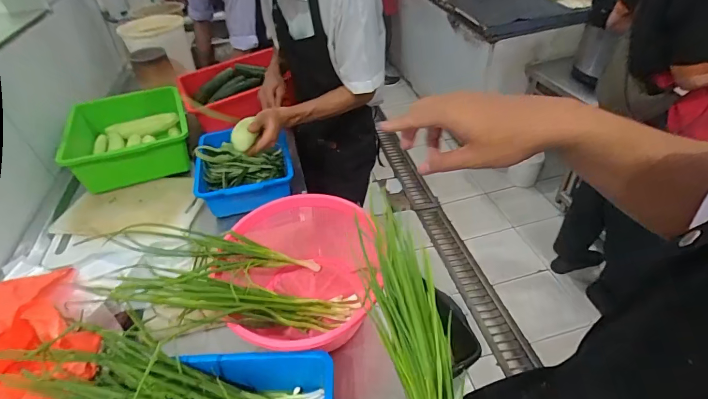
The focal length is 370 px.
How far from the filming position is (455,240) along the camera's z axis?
6.439 feet

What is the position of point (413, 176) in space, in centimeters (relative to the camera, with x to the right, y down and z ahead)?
(36.2, -14.2, 222.3)

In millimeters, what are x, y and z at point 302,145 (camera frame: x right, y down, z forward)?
(-152, -160, 1082)

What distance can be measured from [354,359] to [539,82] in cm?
196.8

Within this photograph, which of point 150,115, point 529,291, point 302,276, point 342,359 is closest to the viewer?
point 342,359

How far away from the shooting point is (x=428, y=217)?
212.2 cm

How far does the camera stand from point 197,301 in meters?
0.51

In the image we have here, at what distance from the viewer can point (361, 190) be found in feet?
3.95

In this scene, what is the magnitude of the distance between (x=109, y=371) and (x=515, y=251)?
181.1 cm

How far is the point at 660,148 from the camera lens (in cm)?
35.0

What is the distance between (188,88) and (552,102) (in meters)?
1.27

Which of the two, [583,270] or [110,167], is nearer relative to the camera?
[110,167]

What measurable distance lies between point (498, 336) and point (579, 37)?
5.193ft

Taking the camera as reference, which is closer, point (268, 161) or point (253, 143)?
point (253, 143)

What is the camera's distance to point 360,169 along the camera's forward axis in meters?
1.18

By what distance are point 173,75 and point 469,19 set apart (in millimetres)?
1588

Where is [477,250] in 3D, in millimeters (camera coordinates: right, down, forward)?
(642, 266, 1914)

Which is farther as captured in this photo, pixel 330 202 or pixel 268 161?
pixel 268 161

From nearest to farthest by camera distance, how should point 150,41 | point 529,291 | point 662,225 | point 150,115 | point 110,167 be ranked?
point 662,225 < point 110,167 < point 150,115 < point 150,41 < point 529,291

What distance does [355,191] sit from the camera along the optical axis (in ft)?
3.94

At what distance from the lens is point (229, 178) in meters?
0.98

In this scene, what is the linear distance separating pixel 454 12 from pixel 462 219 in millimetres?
1200

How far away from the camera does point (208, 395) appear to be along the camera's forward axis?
501 millimetres
